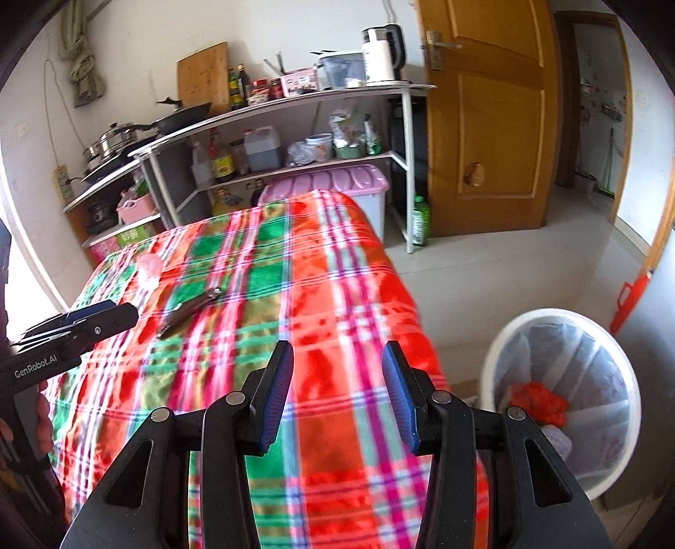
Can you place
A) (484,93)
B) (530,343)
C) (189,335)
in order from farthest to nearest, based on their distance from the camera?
(484,93)
(530,343)
(189,335)

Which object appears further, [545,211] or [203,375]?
[545,211]

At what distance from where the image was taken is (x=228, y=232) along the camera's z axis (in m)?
0.400

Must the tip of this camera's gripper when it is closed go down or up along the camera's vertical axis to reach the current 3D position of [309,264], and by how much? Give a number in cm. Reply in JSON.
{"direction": "up", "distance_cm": 5.8}

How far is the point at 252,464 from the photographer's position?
0.457ft

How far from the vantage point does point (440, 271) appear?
103.6 centimetres

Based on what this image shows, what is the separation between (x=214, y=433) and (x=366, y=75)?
1.009m

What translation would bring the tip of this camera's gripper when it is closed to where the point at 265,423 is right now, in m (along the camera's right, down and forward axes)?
(-0.023, 0.007, -0.059)

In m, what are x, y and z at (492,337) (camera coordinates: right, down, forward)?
(0.537, 0.183, 0.763)

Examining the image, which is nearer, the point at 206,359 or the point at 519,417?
the point at 519,417

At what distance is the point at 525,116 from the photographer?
77.7 centimetres

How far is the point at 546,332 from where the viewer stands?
0.828 feet

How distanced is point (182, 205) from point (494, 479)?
4.209ft

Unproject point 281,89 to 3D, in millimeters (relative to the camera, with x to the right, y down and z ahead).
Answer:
(-254, -897, 937)

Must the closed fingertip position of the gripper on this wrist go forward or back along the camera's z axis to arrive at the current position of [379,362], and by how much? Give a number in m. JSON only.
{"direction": "forward", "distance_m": 0.062}

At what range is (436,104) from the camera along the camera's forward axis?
803 mm

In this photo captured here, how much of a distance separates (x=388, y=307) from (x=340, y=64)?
107.3cm

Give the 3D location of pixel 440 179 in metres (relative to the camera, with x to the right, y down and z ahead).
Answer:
(0.463, -0.464, 1.023)

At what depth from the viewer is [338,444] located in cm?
14.8

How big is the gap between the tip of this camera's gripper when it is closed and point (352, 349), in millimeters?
77

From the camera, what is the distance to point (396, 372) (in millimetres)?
94

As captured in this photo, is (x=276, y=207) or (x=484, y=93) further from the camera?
(x=484, y=93)

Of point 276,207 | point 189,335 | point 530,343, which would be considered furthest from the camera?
point 276,207

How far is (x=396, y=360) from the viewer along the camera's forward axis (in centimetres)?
10.0

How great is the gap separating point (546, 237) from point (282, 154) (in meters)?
1.526

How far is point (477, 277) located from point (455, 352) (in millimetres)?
399

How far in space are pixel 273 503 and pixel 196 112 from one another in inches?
46.58
